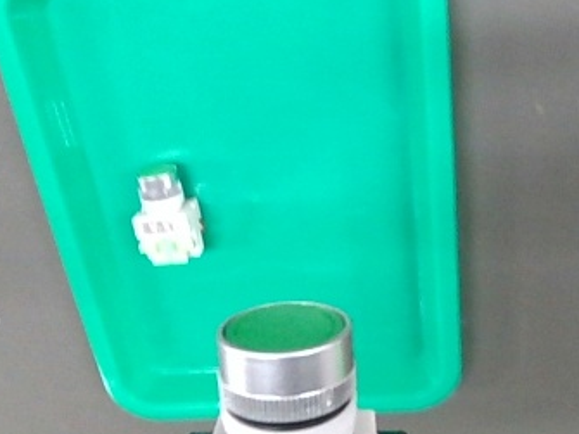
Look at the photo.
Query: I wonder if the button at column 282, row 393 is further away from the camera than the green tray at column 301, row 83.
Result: no
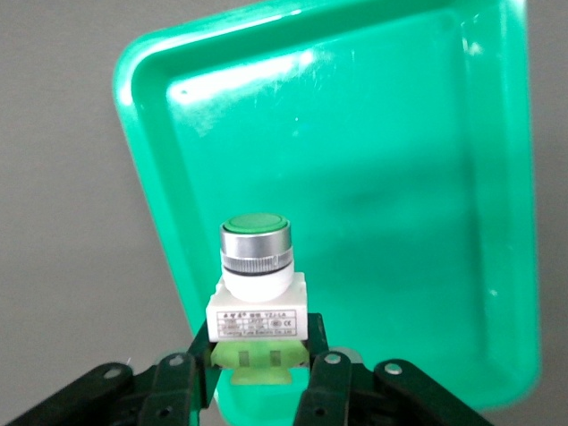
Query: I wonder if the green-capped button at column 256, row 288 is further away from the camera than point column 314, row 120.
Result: no
